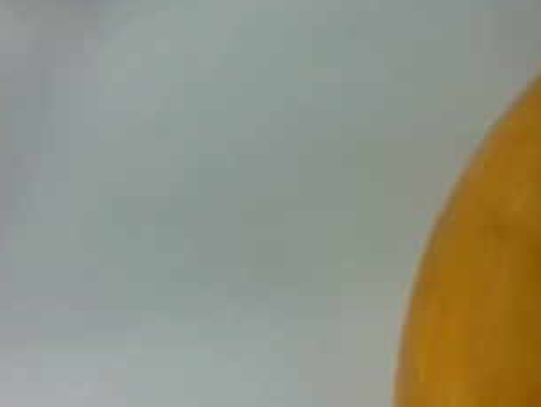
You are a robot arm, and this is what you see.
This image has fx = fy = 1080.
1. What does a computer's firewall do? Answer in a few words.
Filters network traffic
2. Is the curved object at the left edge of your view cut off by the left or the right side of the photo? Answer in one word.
Right
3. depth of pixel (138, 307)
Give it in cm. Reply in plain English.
Depth: 21.9 cm.
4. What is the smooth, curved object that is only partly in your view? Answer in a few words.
Orange-yellow rounded thing, possibly fruit
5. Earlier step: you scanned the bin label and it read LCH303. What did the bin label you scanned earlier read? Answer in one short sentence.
The bin label read LCH303.
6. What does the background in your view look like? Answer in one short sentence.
It is a plain, pale greyish surface.
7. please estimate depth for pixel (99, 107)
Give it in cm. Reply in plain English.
Estimated at 22.4 cm.
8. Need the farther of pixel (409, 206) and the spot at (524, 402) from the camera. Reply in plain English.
My answer is pixel (409, 206).
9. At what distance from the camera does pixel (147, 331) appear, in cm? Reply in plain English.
I'd estimate 21.8 cm.
